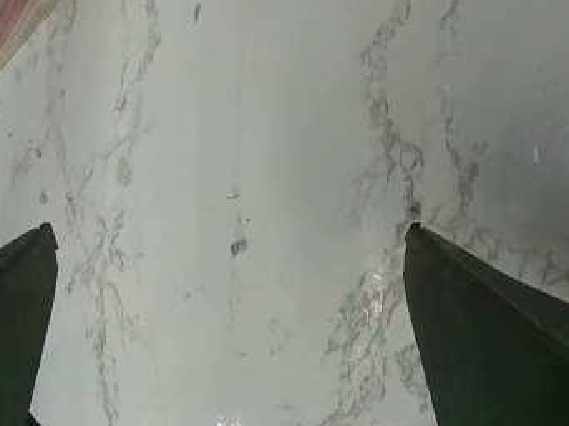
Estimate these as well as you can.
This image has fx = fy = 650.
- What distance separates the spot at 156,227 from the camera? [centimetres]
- It's 27.4 cm away.
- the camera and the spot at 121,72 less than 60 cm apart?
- Yes
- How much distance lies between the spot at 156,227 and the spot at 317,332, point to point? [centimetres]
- Roughly 9.6 cm.
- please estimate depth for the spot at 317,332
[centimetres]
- 21.0 cm from the camera.
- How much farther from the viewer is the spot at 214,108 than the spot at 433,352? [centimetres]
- Roughly 10.5 cm farther from the camera.
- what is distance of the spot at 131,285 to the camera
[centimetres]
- Maybe 29.4 cm.
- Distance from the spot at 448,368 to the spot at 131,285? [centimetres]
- Estimated: 19.7 cm.
